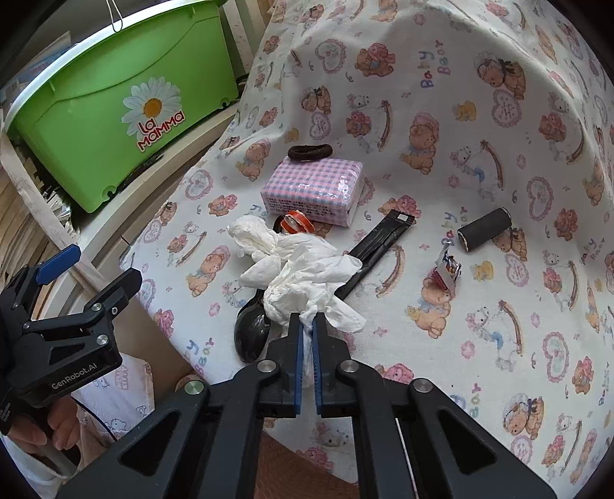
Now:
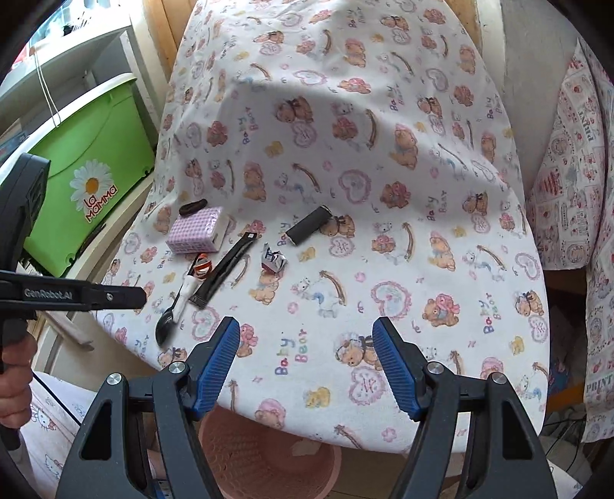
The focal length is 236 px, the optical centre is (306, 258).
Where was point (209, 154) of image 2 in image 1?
[354, 85]
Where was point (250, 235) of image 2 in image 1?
[402, 216]
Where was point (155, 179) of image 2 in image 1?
[241, 110]
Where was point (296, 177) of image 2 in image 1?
[480, 159]
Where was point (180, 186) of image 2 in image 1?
[291, 120]
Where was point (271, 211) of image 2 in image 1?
[433, 191]
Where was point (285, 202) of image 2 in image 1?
[455, 186]
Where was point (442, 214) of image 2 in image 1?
[592, 261]
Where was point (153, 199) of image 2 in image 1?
[235, 133]
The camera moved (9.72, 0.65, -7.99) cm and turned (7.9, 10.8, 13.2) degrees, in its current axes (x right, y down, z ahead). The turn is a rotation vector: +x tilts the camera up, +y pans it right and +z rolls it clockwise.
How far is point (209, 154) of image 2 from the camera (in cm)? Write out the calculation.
Same point in image 1: (354, 85)
Lens distortion: too large to triangulate
Depth by eye ≈ 25.3 cm
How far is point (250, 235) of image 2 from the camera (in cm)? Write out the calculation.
Same point in image 1: (402, 216)
Lens distortion: too large to triangulate
Depth by eye ≈ 26.1 cm
